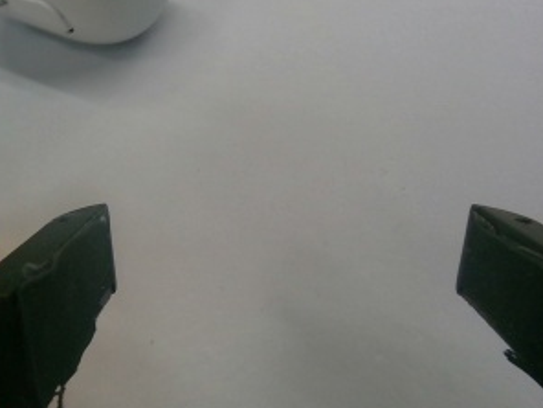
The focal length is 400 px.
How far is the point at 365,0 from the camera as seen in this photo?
256mm

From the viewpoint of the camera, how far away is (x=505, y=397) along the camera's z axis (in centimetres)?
14.4

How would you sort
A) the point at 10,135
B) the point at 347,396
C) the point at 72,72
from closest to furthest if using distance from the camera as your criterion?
the point at 347,396
the point at 10,135
the point at 72,72

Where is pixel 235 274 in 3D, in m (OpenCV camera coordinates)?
(-0.015, 0.029, 0.163)

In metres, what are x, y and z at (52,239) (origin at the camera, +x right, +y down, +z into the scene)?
(-0.042, 0.007, 0.075)

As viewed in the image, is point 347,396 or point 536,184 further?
point 536,184

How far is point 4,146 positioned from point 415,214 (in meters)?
0.201

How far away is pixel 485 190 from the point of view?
0.611 feet

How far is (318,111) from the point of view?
20.9 cm

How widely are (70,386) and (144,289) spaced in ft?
0.138

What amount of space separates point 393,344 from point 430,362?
0.014 m

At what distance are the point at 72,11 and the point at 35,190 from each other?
9.0cm

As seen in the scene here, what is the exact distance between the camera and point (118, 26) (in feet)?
0.663

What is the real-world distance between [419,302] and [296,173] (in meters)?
0.076

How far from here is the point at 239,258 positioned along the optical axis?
167 mm

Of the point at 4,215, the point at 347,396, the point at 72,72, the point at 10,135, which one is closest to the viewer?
the point at 347,396

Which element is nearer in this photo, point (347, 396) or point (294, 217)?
point (347, 396)

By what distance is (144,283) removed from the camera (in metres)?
0.159

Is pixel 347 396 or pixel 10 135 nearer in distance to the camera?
pixel 347 396

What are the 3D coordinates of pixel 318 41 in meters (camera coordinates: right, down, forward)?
(0.027, -0.096, 0.236)

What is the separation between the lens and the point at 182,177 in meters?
0.186

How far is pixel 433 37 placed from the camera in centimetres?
23.8
